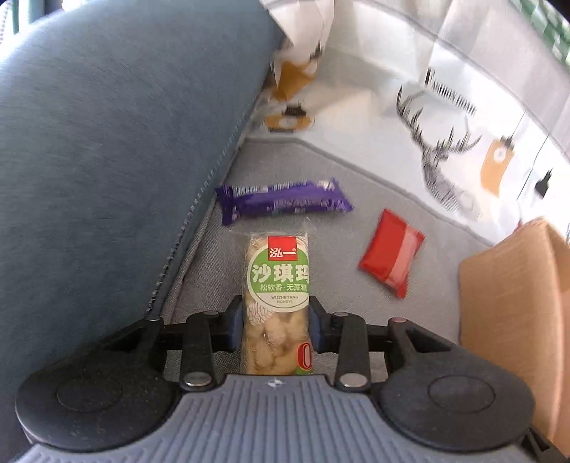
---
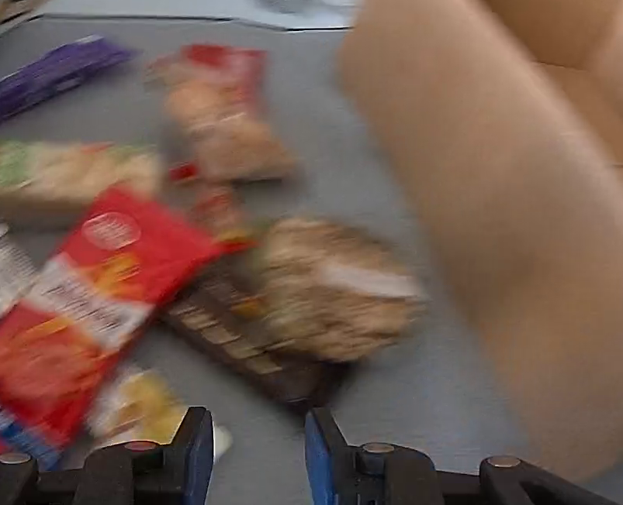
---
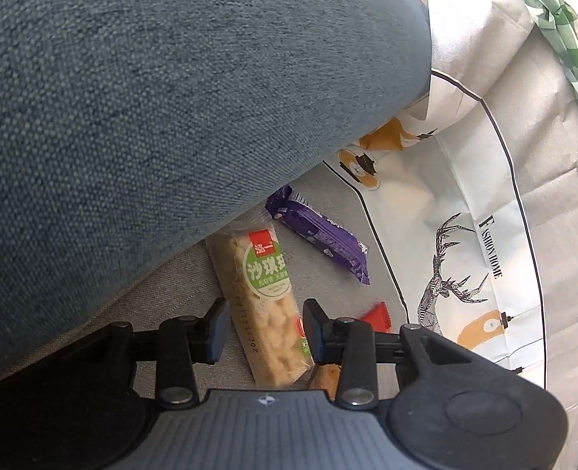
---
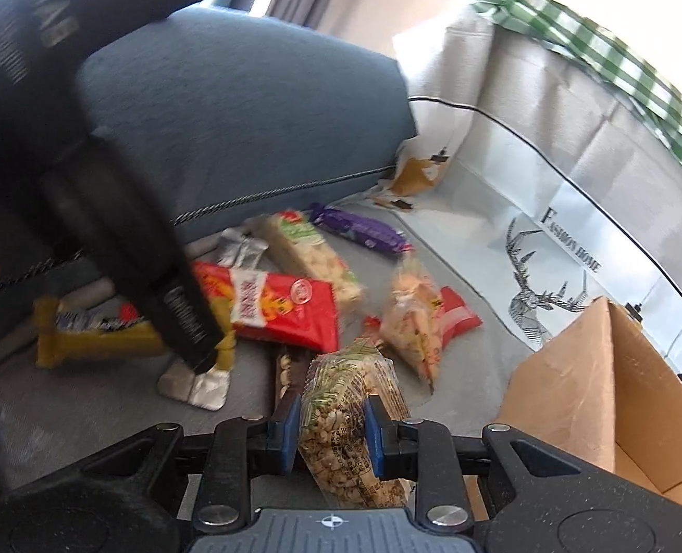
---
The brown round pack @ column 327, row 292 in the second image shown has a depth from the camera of 10.1 inches.
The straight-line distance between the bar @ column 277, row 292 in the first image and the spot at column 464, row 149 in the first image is 17.3 inches.
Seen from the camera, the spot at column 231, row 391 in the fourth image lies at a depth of 8.7 inches.
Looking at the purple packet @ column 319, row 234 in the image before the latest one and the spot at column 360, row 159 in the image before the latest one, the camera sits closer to the purple packet @ column 319, row 234 in the image before the latest one.
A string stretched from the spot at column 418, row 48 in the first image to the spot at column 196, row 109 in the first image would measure 13.6 inches.
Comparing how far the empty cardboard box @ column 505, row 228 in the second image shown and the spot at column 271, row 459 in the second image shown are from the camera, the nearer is the spot at column 271, row 459 in the second image shown.
